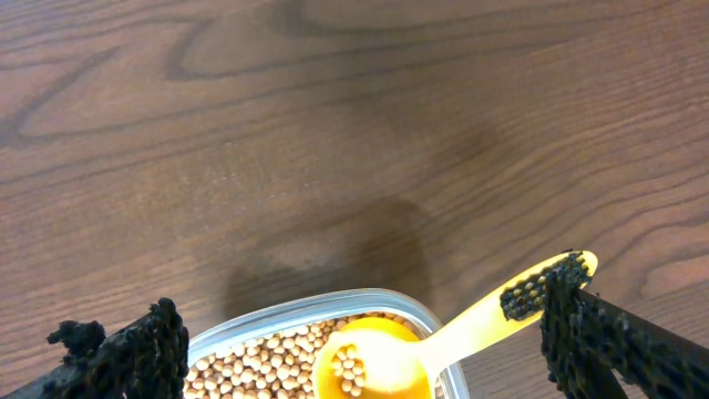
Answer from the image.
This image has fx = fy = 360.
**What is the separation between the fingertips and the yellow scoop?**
10.0 cm.

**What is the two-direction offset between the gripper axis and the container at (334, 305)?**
0.9 cm left, 5.5 cm down.

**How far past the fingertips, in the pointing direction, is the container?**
7.3 cm.

